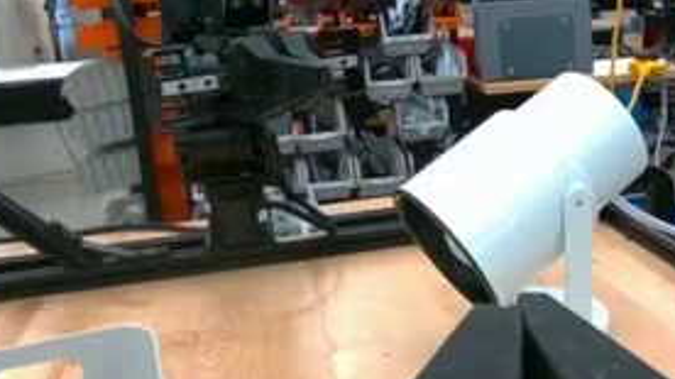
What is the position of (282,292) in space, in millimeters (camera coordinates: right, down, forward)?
(-45, 87, 690)

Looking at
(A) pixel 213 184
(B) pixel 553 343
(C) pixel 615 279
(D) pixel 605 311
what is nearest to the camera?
(B) pixel 553 343

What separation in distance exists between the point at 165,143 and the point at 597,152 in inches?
86.33

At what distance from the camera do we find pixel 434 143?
231.7 cm

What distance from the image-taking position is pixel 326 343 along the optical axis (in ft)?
1.914

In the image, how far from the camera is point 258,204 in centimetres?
77.2

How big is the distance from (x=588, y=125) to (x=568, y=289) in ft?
0.351

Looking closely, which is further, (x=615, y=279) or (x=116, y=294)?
(x=116, y=294)

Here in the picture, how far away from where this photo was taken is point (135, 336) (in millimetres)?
419

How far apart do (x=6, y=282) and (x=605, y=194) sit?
0.529 metres

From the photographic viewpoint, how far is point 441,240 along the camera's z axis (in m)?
0.547

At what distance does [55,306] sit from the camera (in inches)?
28.27

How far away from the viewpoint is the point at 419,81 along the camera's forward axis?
87.20 inches

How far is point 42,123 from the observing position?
10.729 feet

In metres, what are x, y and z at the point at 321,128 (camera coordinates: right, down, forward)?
(-0.039, -0.175, 2.310)

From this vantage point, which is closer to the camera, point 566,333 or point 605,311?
point 566,333

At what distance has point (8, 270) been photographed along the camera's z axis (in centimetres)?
78.0

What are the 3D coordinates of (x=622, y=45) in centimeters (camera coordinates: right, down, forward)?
(90.1, -45.7, 242.5)

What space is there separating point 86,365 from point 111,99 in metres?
2.329

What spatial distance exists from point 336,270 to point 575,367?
0.653 m

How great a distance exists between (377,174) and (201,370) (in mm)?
1818

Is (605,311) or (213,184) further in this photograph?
(213,184)

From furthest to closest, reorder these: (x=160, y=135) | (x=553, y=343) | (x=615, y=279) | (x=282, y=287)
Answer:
(x=160, y=135) → (x=282, y=287) → (x=615, y=279) → (x=553, y=343)
